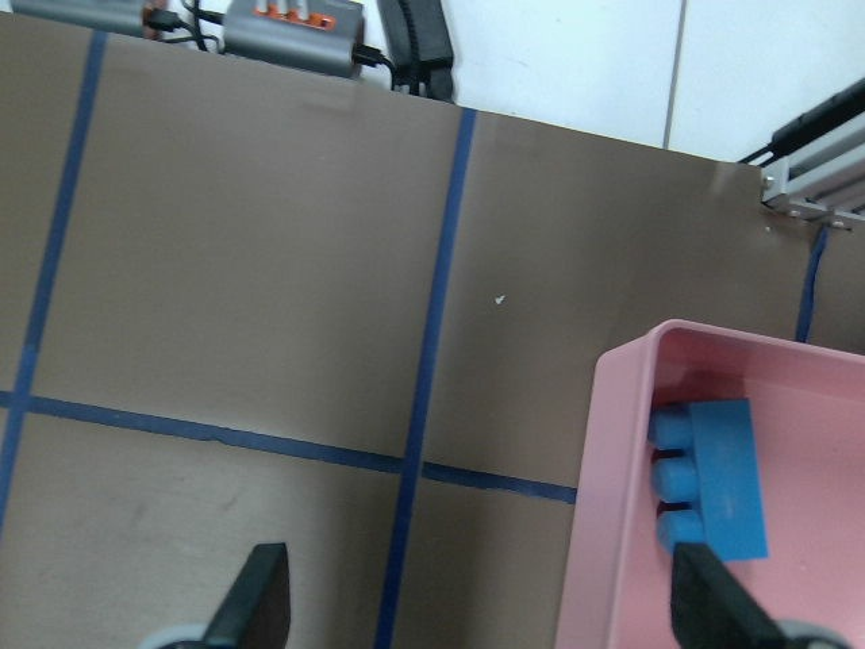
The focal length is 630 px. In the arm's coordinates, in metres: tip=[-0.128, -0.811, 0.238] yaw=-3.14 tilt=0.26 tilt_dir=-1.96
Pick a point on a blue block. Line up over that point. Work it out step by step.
Blue block: at (717, 472)
Spot straight below the gripper: (423, 466)
Error right in the image ≈ 0.172 m
Error up in the image ≈ -0.005 m
Image right, in the arm's axes = (cos(yaw), sin(yaw)) = (cos(-3.14), sin(-3.14)) = (-1.000, -0.002)
Image up, in the arm's axes = (-sin(yaw), cos(yaw)) = (0.002, -1.000)
Move = error right · image right + error up · image up = 0.172 · (-1.000, -0.002) + (-0.005) · (0.002, -1.000) = (-0.172, 0.005) m
Goal = tip + move = (-0.128, -0.811) + (-0.172, 0.005) = (-0.300, -0.806) m
Length of the move = √((-0.172)² + 0.005²) = 0.172 m
Lined up already (within 0.02 m)? 0.172 ≥ 0.02, so no
